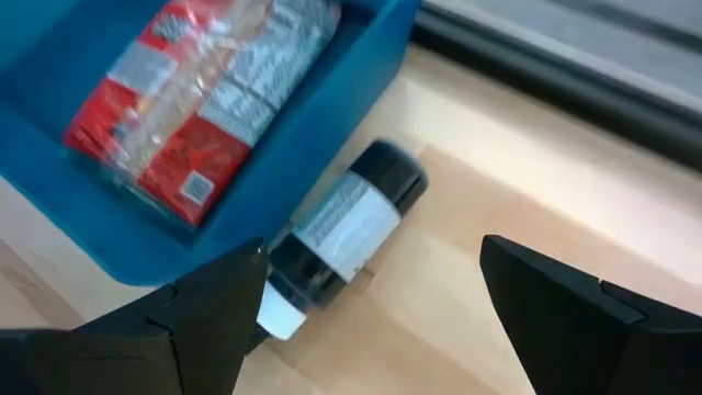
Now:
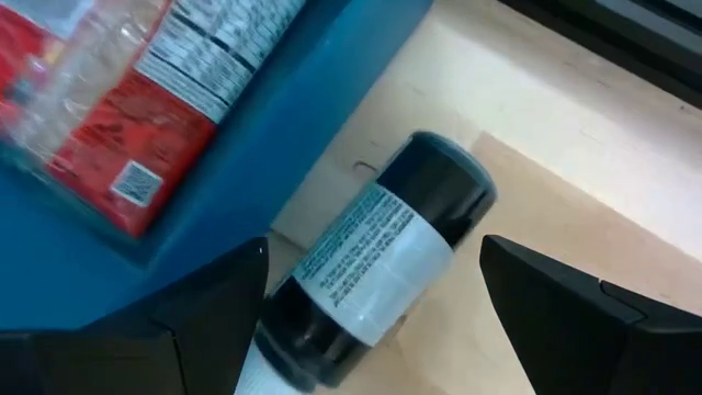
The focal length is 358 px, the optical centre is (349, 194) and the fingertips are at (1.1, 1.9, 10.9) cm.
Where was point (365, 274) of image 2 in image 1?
[338, 224]
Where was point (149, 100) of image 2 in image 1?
[207, 132]
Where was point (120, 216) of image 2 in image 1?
[185, 211]
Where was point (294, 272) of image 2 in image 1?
[292, 230]
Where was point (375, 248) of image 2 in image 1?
[344, 208]
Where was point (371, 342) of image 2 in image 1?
[346, 278]
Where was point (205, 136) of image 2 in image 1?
[243, 155]
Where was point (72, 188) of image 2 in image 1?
[153, 193]
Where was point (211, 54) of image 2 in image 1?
[248, 101]
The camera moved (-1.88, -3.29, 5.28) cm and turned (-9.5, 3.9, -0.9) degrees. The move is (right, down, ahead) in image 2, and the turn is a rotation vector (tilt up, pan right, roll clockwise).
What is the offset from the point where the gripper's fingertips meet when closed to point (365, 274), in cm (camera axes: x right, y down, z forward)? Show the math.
Same point in image 1: (338, 224)
Lens distortion: small
Corrected for the turn = (338, 224) rotated by (9.5, -3.9, 0.9) degrees = (313, 164)
Parallax in y = 164 - 274 = -110 px
Pixels from centre = 164 - 194 = -30 px
Depth = (focal length · move down - pixels from centre · move ahead) / parallax = (358 · (-3.29) - (-30) · 5.28) / (-110) = (-1177.82 - (-158.4)) / (-110) = -1019.42 / (-110) = 9.3 cm
Right of the camera = (x - centre x) · depth / focal length = (365 - 349) · 9.3 / 358 = 0.4 cm
Down from the camera = (y - centre y) · depth / focal length = (274 - 194) · 9.3 / 358 = 2.1 cm
Offset = (right, down, depth) - fingertips = (0.4, 2.1, 9.3) - (1.1, 1.9, 10.9) = (-0.7, 0.2, -1.6) cm
Between the fingers? yes
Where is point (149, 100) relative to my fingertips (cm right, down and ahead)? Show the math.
Same point in image 1: (207, 132)
Lens distortion: small
Corrected for the turn = (207, 132) rotated by (9.5, -3.9, 0.9) degrees = (172, 63)
Parallax in y = 63 - 100 = -37 px
Pixels from centre = 63 - 194 = -131 px
Depth = (focal length · move down - pixels from centre · move ahead) / parallax = (358 · (-3.29) - (-131) · 5.28) / (-37) = (-1177.82 - (-691.68)) / (-37) = -486.14 / (-37) = 13.1 cm
Right of the camera = (x - centre x) · depth / focal length = (149 - 349) · 13.1 / 358 = -7.3 cm
Down from the camera = (y - centre y) · depth / focal length = (100 - 194) · 13.1 / 358 = -3.4 cm
Offset = (right, down, depth) - fingertips = (-7.3, -3.4, 13.1) - (1.1, 1.9, 10.9) = (-8.4, -5.3, 2.2) cm
Between the fingers? no
